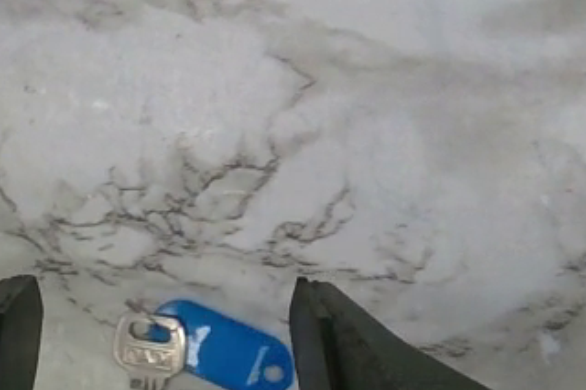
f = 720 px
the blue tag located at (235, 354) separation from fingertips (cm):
8.9
